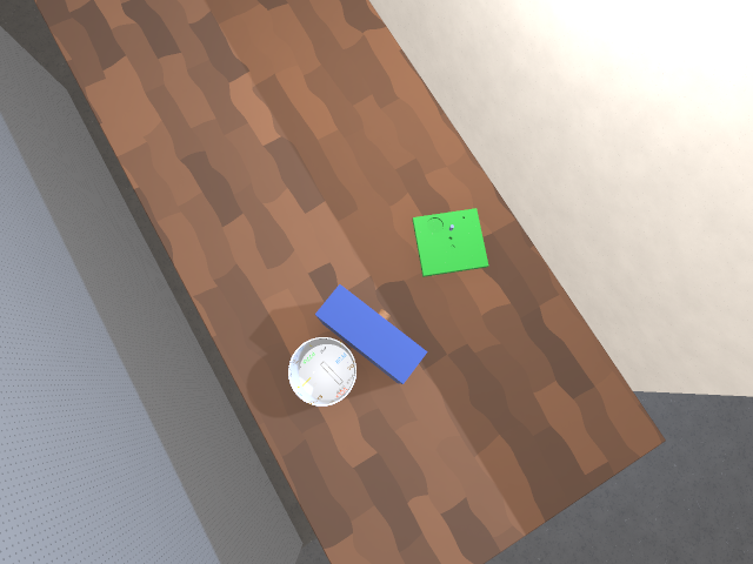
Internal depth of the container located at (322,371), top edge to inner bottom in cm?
8.2
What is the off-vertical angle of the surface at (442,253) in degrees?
90
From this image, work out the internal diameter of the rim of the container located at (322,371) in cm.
10.3
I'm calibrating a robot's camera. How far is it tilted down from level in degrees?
79
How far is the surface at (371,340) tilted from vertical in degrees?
90
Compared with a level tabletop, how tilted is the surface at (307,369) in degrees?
0
